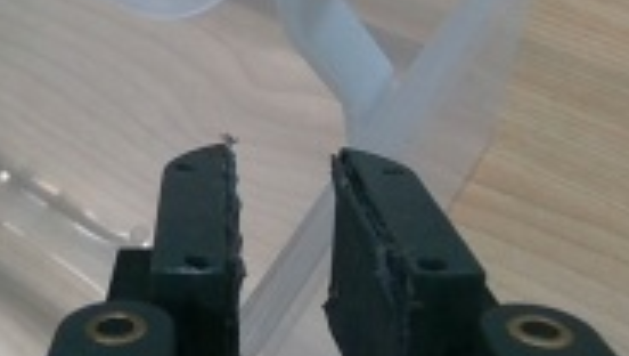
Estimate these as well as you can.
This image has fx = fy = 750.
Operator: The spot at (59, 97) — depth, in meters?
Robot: 0.258 m
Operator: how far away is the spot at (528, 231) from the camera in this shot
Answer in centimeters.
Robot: 22.2 cm
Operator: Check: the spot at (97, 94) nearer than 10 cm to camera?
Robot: No
